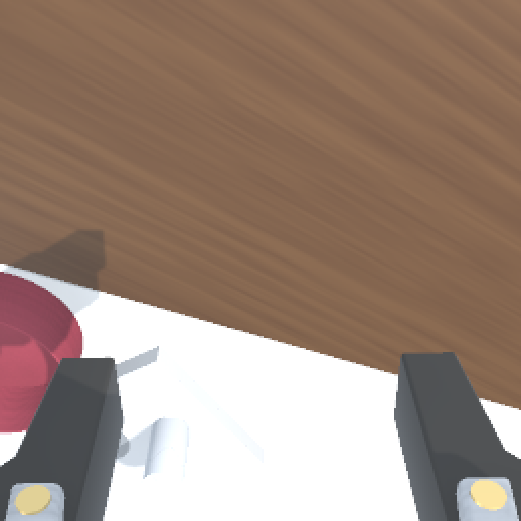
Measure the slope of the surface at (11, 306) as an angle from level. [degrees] around 89°
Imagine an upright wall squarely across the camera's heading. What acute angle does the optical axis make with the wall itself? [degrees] around 40°
